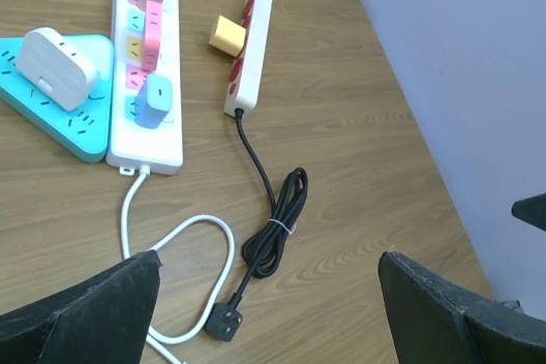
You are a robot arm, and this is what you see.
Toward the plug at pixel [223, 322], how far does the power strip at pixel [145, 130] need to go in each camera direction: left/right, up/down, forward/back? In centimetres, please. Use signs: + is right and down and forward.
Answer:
(8.9, 20.7, -1.3)
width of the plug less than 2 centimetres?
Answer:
No.
